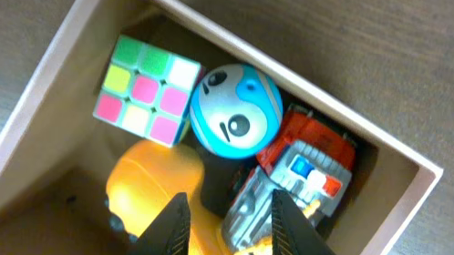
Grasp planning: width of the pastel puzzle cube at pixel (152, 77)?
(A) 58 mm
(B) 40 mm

A

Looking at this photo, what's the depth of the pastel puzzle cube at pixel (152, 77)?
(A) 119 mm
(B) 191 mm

B

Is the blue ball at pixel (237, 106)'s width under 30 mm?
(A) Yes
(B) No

B

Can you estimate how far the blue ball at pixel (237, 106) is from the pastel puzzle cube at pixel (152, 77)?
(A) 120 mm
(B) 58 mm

B

